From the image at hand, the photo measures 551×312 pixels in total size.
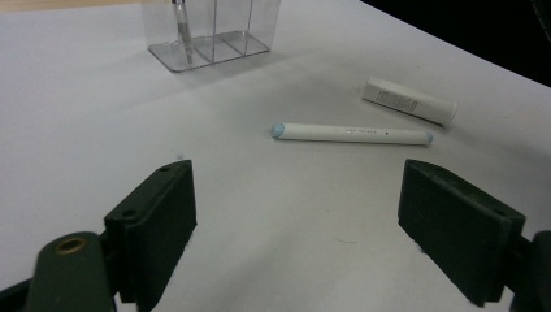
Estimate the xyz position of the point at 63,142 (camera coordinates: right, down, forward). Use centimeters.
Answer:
(-14.0, -0.9, 18.4)

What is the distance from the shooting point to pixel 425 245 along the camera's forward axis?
0.279 ft

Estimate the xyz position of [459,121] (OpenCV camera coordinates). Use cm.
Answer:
(19.9, -3.8, 30.3)

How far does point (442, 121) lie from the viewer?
0.278 meters

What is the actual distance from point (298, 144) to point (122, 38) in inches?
8.79

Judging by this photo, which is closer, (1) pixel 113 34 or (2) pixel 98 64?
(2) pixel 98 64

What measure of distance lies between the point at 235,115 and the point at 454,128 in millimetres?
225

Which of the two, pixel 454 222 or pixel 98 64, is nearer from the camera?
pixel 454 222

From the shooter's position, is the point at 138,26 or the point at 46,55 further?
the point at 138,26

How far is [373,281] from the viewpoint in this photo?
0.517 feet

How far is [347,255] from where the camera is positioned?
0.545 ft

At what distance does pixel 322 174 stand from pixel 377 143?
72mm

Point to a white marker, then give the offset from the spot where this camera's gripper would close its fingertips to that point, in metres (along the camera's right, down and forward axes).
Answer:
(351, 133), offset (0.054, -0.027, 0.122)

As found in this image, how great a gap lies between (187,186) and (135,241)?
0.097 feet

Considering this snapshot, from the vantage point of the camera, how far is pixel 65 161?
0.571 feet

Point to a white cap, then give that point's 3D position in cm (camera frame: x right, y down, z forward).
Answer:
(410, 100), at (13.4, -5.5, 27.9)

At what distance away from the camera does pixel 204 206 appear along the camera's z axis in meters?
0.171

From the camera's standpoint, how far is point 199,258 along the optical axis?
0.148 metres

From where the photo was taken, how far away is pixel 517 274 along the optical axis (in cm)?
6.0
